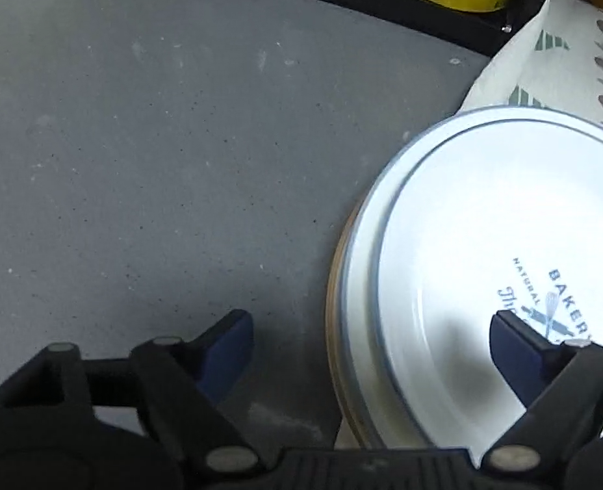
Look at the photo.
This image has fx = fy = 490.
> For this image, determine the depth of the plates seen at (542, 238). Give it in cm.
20.9 centimetres
> What is the direct line distance between the spot at (590, 149) and the spot at (581, 197)? Give it in cm.
2.6 centimetres
> Is the counter seen at (120, 134) in excess of 11 centimetres from the lens?
yes
> For this image, determine the depth of the spot at (581, 197). Give it in cm.
21.4 centimetres
> what's the real distance the counter seen at (120, 134) to the plates seen at (542, 238)
Give it in cm.
22.0 centimetres
> Is the spot at (179, 65) less than 20 centimetres from the camera?
no
> How far does the camera sit from the spot at (304, 381)? Give it in cm.
20.0 centimetres
